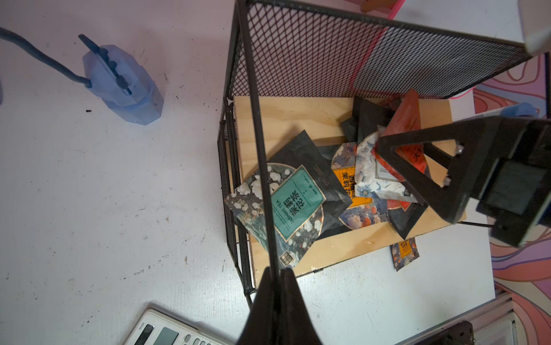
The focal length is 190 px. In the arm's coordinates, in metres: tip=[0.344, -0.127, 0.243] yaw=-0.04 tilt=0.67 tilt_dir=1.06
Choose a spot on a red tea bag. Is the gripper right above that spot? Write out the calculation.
Red tea bag: at (406, 119)
Where the gripper would land: (244, 241)
Gap right in the picture ~ 0.161 m
Gap up in the picture ~ 0.111 m
Picture right, in the arm's axes = (cos(yaw), sin(yaw)) = (cos(-0.04), sin(-0.04)) = (0.999, -0.040)
Picture up, in the arm's axes = (-sin(yaw), cos(yaw)) = (0.040, 0.999)
Move = gap right * picture right + gap up * picture up = 0.161 * (0.999, -0.040) + 0.111 * (0.040, 0.999) = (0.165, 0.104) m
New position = tip + move = (0.344, -0.127) + (0.165, 0.104) = (0.509, -0.023) m
Length of the move = sqrt(0.165**2 + 0.104**2) = 0.195 m
Lined up (within 0.02 m)? 0.195 >= 0.02, so no
